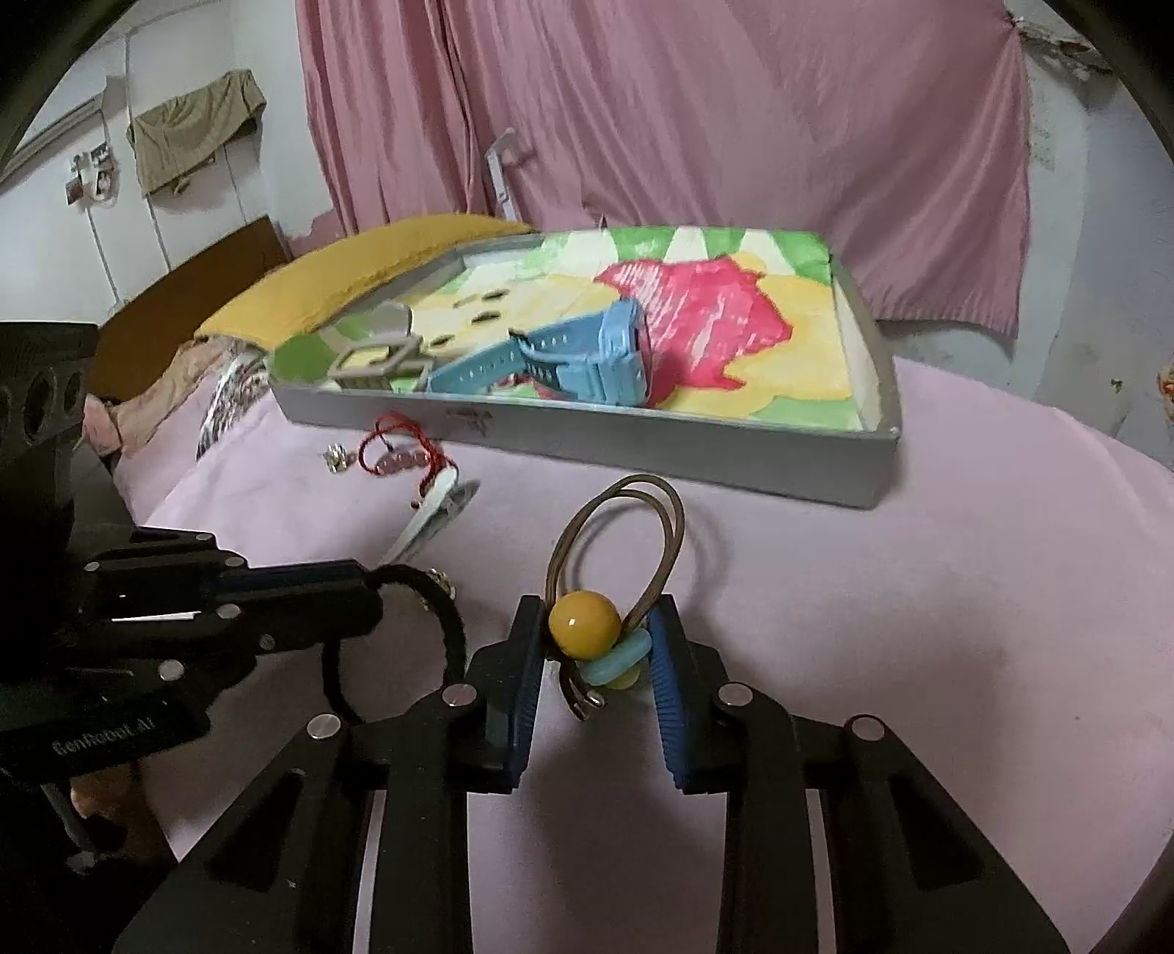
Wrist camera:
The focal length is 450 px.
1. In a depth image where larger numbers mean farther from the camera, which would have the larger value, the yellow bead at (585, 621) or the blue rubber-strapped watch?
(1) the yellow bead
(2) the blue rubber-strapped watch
(2) the blue rubber-strapped watch
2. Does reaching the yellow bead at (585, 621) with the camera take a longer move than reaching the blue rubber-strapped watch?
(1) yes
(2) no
(2) no
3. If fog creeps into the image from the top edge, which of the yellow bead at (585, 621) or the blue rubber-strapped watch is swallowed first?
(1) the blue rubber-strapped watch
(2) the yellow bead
(1) the blue rubber-strapped watch
